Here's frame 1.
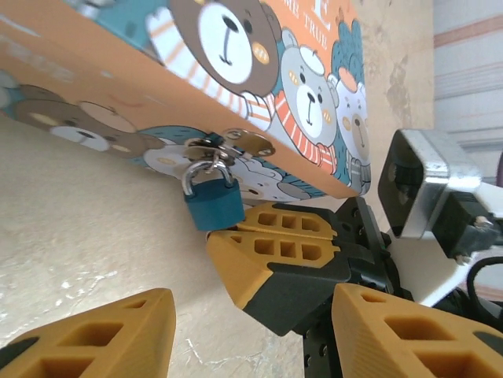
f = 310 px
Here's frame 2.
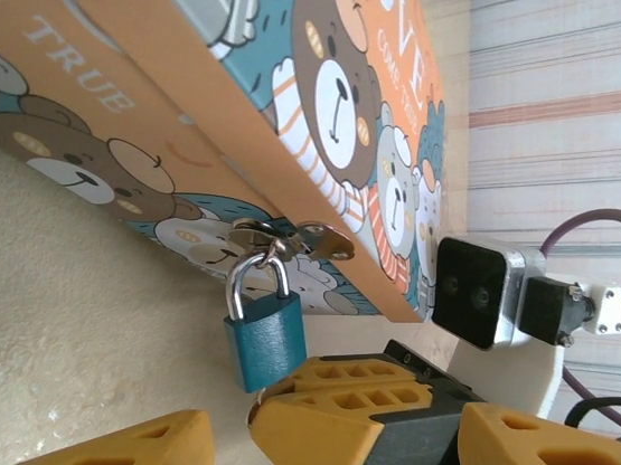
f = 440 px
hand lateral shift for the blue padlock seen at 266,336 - Left 1.9 cm.
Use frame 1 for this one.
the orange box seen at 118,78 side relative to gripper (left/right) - Left.
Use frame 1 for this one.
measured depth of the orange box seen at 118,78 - 8.5 cm.
